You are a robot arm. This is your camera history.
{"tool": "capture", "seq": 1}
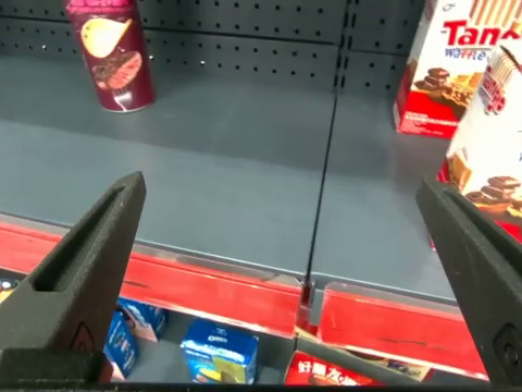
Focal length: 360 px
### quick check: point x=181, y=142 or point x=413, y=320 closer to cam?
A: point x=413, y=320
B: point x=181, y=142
A

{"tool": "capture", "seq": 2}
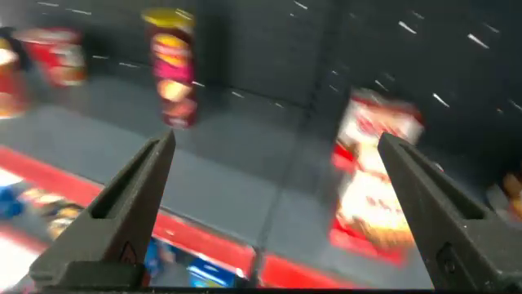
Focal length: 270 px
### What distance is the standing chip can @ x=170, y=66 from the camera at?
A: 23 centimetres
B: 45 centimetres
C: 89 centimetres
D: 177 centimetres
B

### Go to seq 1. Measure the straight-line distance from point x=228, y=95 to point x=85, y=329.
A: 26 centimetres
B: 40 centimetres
B

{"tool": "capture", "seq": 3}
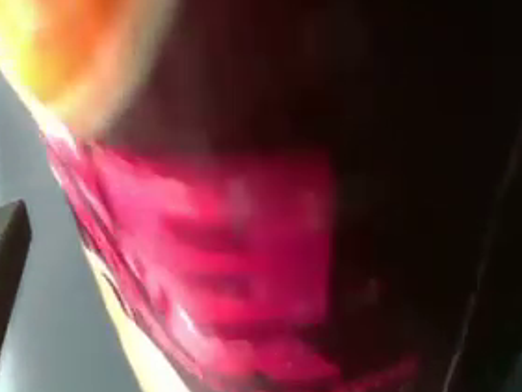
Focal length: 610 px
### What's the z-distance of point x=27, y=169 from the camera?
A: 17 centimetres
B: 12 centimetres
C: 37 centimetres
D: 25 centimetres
D

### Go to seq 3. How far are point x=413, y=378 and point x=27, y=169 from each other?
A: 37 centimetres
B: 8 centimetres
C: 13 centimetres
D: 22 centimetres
D

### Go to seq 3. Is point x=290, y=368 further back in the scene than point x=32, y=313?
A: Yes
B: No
B

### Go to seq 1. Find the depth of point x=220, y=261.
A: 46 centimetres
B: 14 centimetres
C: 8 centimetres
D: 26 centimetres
D

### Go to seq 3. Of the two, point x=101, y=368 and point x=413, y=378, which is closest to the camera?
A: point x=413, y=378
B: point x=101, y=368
A

